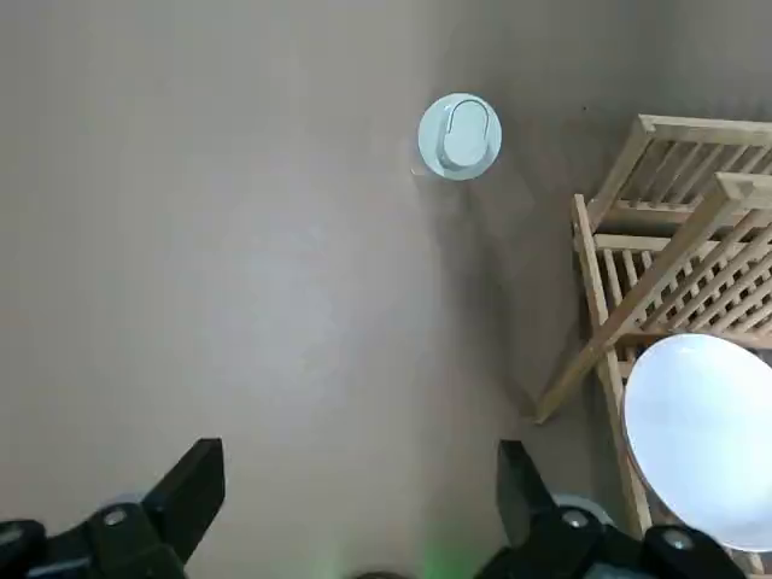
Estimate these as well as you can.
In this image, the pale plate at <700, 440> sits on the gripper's right.
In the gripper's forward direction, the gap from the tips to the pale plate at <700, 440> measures 26.6 cm.
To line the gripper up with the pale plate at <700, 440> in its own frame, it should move 29.3 cm to the right and 11.7 cm down.
